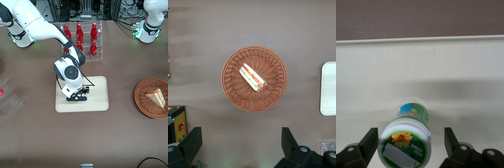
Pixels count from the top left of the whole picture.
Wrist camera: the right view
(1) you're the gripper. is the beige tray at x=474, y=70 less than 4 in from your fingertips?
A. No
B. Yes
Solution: A.
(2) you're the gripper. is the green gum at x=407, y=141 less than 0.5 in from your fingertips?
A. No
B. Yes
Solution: A.
